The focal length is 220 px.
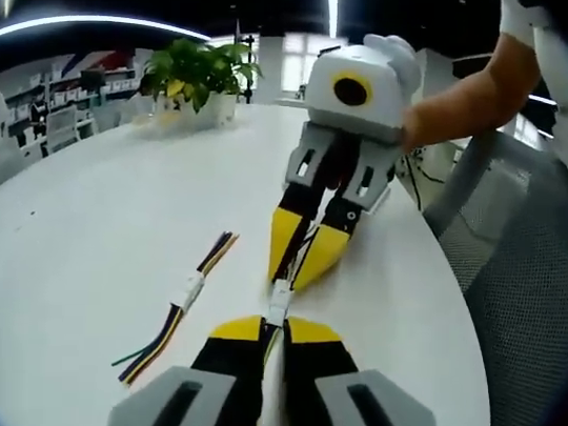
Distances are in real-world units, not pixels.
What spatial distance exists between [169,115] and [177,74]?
0.129 metres

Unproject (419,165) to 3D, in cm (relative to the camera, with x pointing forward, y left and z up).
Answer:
(320.7, -229.6, 80.3)

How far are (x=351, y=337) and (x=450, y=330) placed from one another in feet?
0.296

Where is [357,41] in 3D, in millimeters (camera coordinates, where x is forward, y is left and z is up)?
(3987, -1810, 4160)

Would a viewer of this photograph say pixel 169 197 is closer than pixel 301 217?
No

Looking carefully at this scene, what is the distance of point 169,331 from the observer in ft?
0.372

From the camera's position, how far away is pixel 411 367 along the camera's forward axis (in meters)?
0.101

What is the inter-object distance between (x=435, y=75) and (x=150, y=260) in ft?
17.750

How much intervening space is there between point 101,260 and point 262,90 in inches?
220.74

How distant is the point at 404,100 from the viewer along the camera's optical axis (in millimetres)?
134

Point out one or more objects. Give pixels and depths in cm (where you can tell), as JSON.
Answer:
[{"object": "small white JST connector", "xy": [279, 298], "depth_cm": 13.5}, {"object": "white desk", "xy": [71, 237]}]

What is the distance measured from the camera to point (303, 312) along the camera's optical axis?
0.142 m

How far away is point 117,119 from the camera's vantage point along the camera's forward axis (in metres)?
1.772

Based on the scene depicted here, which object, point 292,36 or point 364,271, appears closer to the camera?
point 364,271

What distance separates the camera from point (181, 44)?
1.552ft

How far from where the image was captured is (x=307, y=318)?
138 mm

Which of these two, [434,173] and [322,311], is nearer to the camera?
[322,311]

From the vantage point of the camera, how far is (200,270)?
0.526ft
